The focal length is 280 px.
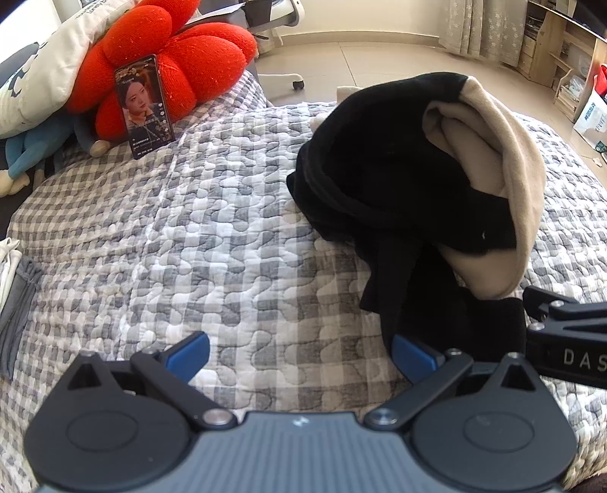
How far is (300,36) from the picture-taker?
157.6 cm

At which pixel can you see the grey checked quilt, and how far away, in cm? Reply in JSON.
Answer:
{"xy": [213, 243], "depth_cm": 25.8}

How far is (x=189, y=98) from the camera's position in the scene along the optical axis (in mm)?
378

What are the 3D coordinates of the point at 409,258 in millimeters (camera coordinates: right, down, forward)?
(65, -5, 162)

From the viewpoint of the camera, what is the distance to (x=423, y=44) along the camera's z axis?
4.983ft

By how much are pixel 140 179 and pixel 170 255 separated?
184mm

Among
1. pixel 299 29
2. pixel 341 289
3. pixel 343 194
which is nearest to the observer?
pixel 343 194

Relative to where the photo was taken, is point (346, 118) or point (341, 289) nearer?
point (346, 118)

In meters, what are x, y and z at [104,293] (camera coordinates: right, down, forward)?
(-0.214, 0.029, 0.256)

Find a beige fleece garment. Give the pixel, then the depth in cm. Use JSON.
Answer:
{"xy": [512, 182], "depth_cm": 12.2}

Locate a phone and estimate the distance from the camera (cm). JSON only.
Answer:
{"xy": [144, 106], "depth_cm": 33.7}

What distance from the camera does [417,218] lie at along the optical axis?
0.156m

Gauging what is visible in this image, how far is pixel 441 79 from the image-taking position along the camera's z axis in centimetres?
12.6

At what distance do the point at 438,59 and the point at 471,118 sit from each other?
1985 millimetres

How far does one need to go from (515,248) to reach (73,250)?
1.598ft

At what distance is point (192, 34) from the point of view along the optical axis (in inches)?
15.01

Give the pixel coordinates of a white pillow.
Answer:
(49, 72)

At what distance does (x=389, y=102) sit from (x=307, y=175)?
64 mm

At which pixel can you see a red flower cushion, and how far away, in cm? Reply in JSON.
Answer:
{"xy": [171, 65], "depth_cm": 33.9}

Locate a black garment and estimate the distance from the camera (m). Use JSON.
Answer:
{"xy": [383, 178], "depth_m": 0.156}

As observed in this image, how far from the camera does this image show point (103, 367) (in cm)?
7.3

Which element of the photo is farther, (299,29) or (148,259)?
(299,29)

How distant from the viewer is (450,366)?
0.080 meters
